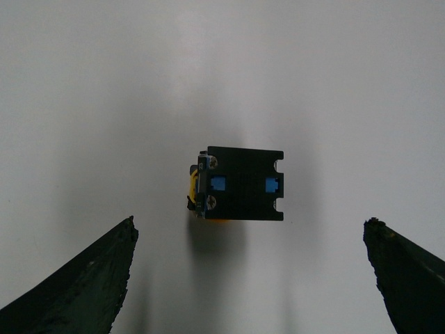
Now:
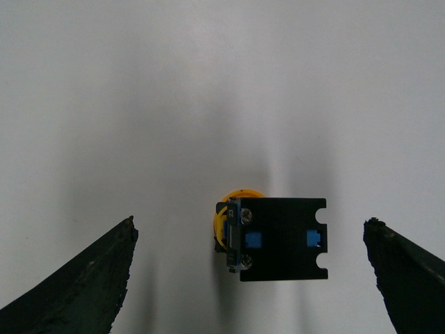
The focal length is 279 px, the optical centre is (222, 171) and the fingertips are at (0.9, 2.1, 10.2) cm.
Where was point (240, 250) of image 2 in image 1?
[206, 192]
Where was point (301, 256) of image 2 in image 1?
[260, 200]
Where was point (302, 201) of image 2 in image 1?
[262, 152]
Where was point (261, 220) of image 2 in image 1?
[226, 167]
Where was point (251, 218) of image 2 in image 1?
[217, 165]
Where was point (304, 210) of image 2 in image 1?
[264, 160]
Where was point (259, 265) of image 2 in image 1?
[222, 206]
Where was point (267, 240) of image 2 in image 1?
[230, 184]
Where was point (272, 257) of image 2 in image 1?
[234, 199]
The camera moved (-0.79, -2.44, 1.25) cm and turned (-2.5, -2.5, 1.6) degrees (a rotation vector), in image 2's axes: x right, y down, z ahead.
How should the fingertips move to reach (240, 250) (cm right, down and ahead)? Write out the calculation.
In image 1: (206, 192)
Lens distortion: small
Corrected for the turn = (206, 192) rotated by (2.5, 2.5, -1.6) degrees = (219, 180)
Disparity in y = 180 - 250 = -70 px
Pixels from centre = 180 - 171 = 9 px
Depth = (focal length * move down - pixels from centre * move ahead) / disparity = (279 * (-2.44) - 9 * 1.25) / (-70) = (-680.76 - 11.25) / (-70) = -692.01 / (-70) = 9.9 cm
Right of the camera = (x - centre x) * depth / focal length = (240 - 222) * 9.9 / 279 = 0.6 cm
Down from the camera = (y - centre y) * depth / focal length = (250 - 171) * 9.9 / 279 = 2.8 cm
Offset = (right, down, depth) - fingertips = (0.6, 2.8, 9.9) - (0.9, 2.1, 10.2) = (-0.3, 0.7, -0.3) cm
Between the fingers? yes
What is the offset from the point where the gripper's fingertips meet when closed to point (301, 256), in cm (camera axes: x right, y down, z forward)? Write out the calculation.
In image 1: (260, 200)
Lens distortion: small
Corrected for the turn = (260, 200) rotated by (2.5, 2.5, -1.6) degrees = (273, 187)
Disparity in y = 187 - 256 = -69 px
Pixels from centre = 187 - 171 = 16 px
Depth = (focal length * move down - pixels from centre * move ahead) / disparity = (279 * (-2.44) - 16 * 1.25) / (-69) = (-680.76 - 20) / (-69) = -700.76 / (-69) = 10.2 cm
Right of the camera = (x - centre x) * depth / focal length = (301 - 222) * 10.2 / 279 = 2.9 cm
Down from the camera = (y - centre y) * depth / focal length = (256 - 171) * 10.2 / 279 = 3.1 cm
Offset = (right, down, depth) - fingertips = (2.9, 3.1, 10.2) - (0.9, 2.1, 10.2) = (2.0, 1.0, 0.0) cm
Between the fingers? maybe
